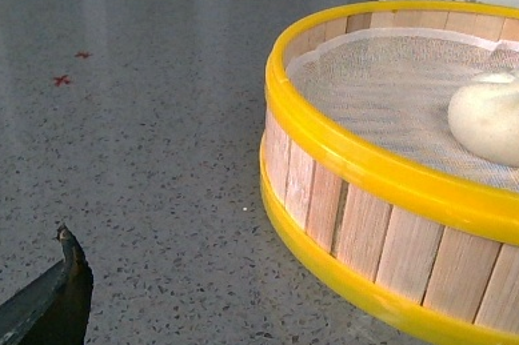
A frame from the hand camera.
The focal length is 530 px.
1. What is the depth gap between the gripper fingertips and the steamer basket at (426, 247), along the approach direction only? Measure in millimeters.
Still 61 millimeters.
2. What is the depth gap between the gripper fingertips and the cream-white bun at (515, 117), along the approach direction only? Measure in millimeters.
Still 137 millimeters.
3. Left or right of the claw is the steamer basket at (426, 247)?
Right, as far as I can tell.
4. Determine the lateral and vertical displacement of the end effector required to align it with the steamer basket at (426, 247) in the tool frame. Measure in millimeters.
To line the gripper up with the steamer basket at (426, 247) in its own frame, it should move 46 millimeters to the right and 45 millimeters down.
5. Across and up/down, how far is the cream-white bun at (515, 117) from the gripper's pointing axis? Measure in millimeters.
You'd move 105 millimeters to the right and 34 millimeters down.
